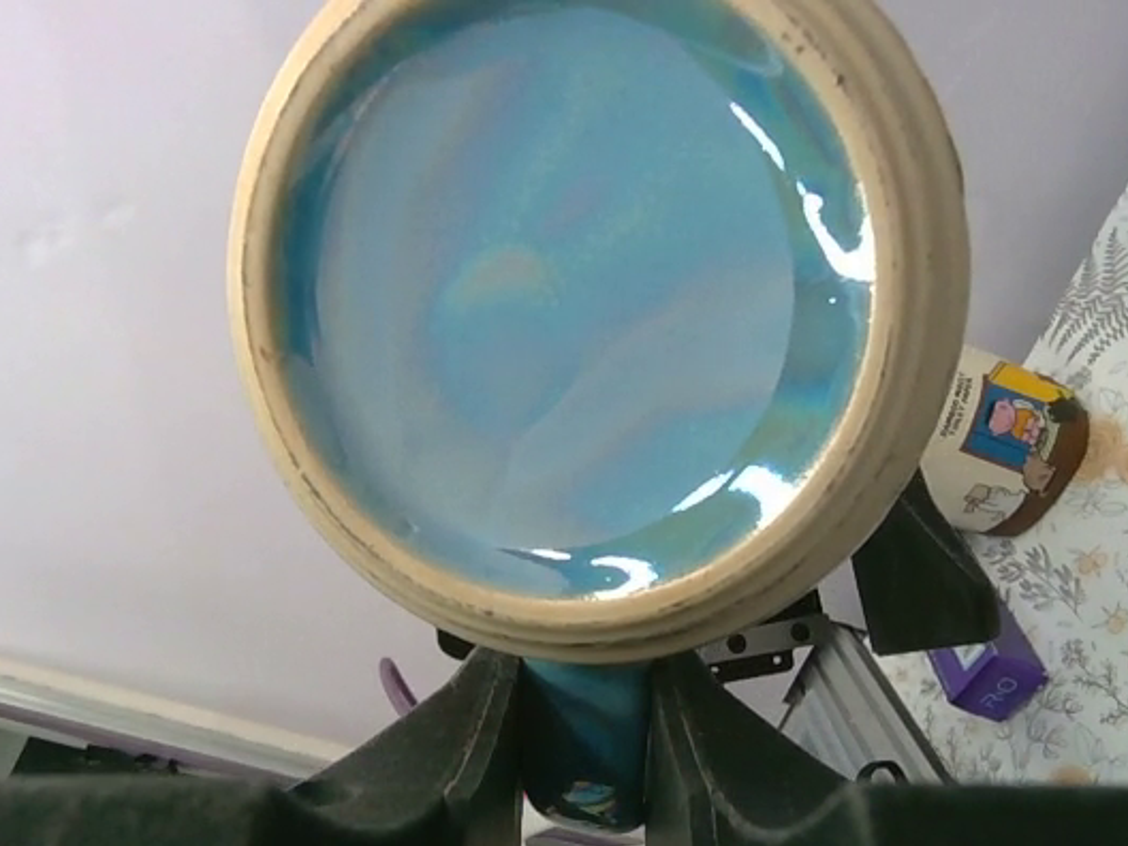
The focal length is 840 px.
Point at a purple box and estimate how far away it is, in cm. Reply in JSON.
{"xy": [992, 678], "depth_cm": 50.8}
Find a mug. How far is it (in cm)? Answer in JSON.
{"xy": [599, 276], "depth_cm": 8.9}
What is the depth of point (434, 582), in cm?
9.2
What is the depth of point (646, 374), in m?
0.090
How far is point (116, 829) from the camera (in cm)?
3.3
